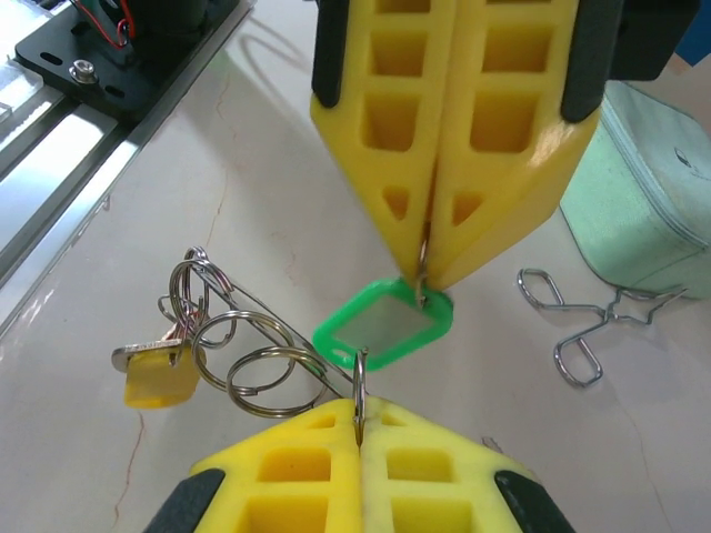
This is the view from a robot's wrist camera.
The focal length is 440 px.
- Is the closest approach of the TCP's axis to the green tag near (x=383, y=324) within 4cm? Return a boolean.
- True
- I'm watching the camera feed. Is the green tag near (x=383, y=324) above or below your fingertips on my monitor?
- Above
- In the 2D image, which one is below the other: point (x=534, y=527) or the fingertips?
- Point (x=534, y=527)
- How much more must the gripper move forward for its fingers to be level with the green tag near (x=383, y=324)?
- 1.5cm
